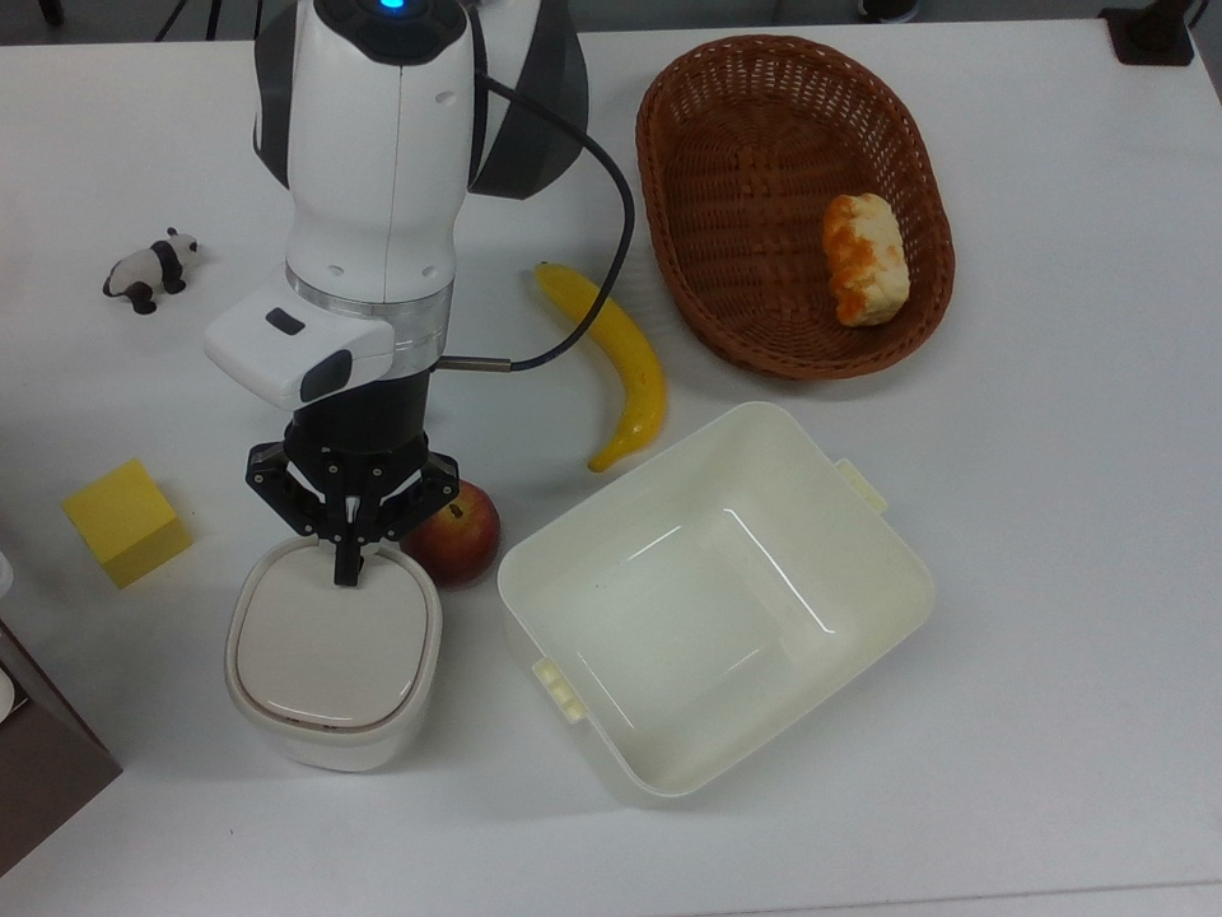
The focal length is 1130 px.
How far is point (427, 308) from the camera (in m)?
0.566
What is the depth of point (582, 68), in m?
0.603
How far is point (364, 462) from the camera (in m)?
0.655
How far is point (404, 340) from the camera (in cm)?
57.0
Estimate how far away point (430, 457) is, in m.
0.669
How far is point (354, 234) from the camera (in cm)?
53.2
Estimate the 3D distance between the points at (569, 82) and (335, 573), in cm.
32.6
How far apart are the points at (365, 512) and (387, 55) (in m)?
0.278
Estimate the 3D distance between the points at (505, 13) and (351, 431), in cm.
23.4
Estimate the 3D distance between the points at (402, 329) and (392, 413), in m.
0.058
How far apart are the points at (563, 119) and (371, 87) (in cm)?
14.5
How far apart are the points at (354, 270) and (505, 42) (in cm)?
15.2
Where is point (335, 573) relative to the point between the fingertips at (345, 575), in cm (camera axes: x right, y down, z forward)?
-0.5, -0.2, -1.0
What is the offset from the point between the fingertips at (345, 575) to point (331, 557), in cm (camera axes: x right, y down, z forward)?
-0.7, -1.3, -2.0
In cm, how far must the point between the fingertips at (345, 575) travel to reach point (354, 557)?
2.9
